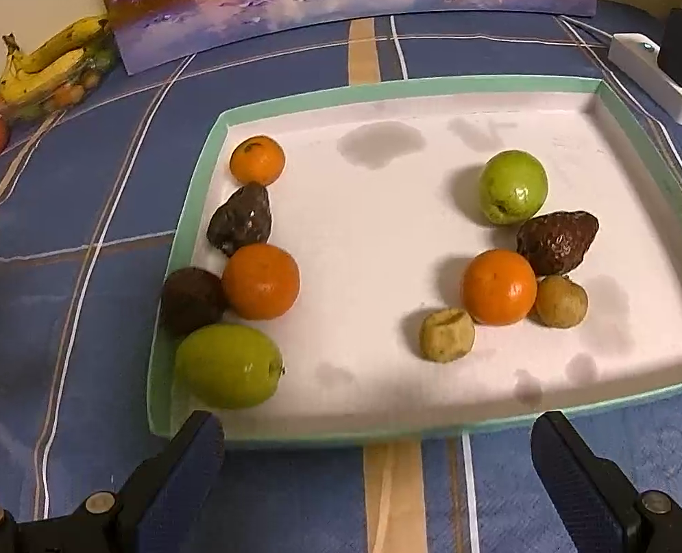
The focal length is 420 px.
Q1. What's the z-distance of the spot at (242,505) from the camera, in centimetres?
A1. 16.5 cm

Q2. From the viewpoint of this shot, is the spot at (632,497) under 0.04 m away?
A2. No

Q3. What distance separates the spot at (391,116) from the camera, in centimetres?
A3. 28.6 cm

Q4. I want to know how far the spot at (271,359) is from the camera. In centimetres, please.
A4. 17.2 cm

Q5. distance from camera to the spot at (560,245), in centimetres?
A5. 17.6 cm

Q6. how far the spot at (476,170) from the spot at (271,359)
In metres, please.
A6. 0.169 m

